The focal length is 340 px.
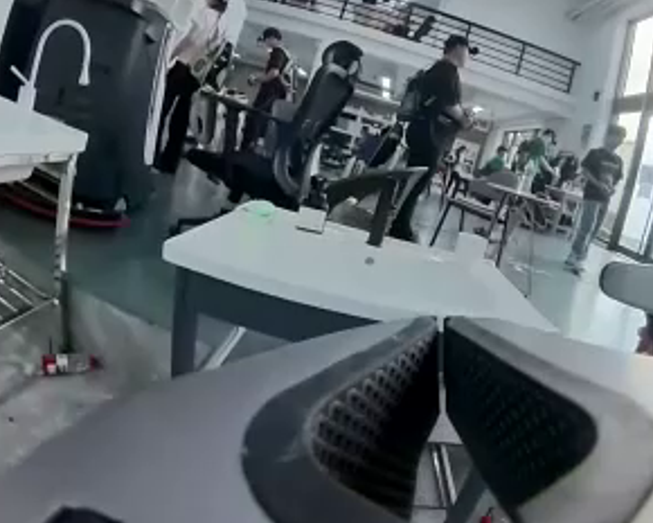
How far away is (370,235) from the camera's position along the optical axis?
0.87 m

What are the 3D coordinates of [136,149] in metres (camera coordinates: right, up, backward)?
(-0.963, 0.486, -1.636)

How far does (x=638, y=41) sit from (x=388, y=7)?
4.80m

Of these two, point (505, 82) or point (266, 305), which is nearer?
point (266, 305)

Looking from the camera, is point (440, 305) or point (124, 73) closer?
point (440, 305)

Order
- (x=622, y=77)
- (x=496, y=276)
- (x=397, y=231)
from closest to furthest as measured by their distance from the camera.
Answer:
(x=496, y=276), (x=397, y=231), (x=622, y=77)

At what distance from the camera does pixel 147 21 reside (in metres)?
1.28

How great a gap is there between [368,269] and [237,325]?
10.71 inches

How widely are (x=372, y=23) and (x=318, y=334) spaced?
21.320ft

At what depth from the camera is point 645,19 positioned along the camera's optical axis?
302.1cm

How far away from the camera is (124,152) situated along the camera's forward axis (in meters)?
1.54

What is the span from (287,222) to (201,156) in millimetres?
898

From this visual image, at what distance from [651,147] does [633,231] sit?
132.4 centimetres

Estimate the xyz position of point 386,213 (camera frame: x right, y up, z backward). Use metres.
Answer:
(0.144, 0.116, -0.839)

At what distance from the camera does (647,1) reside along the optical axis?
2743 mm

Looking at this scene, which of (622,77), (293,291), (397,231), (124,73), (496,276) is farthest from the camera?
(622,77)

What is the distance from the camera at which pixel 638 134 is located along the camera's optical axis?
11.435ft

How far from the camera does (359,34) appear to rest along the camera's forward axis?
16.929ft

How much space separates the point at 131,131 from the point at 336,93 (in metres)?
1.00

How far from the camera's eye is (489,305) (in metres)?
0.64

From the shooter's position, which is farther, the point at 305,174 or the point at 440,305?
the point at 305,174

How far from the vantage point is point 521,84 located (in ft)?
15.98

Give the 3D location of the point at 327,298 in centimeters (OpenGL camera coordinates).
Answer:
(0.1, -5.9, -56.8)
